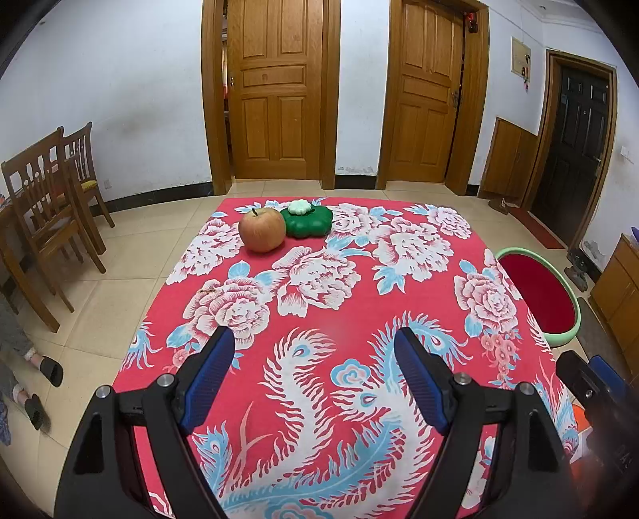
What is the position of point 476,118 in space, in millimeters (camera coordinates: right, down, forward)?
(1439, -1308, 1567)

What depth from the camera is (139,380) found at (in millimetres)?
189

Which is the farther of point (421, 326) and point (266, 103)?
point (266, 103)

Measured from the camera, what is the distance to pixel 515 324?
0.834 feet

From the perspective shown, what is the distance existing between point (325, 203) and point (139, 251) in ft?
4.57

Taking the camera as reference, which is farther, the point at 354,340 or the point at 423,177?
the point at 423,177

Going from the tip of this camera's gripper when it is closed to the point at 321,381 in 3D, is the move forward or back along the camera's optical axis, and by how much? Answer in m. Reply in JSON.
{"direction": "forward", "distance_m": 0.083}

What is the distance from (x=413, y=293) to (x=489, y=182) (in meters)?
2.50

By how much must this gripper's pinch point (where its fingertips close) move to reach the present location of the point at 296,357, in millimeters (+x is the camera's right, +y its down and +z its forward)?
(-20, 59, 104)

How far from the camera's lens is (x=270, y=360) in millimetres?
230

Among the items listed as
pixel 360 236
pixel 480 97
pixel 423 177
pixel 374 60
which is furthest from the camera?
pixel 423 177

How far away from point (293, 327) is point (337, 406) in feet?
0.34

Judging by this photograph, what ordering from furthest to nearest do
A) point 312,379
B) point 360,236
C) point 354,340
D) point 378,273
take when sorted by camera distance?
point 360,236
point 378,273
point 354,340
point 312,379

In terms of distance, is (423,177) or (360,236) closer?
(360,236)

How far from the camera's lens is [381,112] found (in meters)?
1.57

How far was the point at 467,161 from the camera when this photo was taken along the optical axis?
1.87 meters

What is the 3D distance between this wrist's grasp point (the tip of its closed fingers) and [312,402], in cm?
11.2

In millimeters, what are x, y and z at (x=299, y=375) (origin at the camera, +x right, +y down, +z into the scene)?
(-17, 106, 218)

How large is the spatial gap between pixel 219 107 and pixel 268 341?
1.93 metres

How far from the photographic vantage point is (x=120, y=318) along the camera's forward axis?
2.895 ft

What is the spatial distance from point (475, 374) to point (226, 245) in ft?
1.30

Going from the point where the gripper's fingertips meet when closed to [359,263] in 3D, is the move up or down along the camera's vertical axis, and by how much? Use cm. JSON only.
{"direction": "up", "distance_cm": 3.6}

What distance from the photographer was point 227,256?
36.2cm

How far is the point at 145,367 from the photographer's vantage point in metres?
0.20

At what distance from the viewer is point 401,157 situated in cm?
204.4

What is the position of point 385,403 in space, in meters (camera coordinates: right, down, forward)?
(0.063, 0.128, 0.194)

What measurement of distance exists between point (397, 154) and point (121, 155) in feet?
8.14
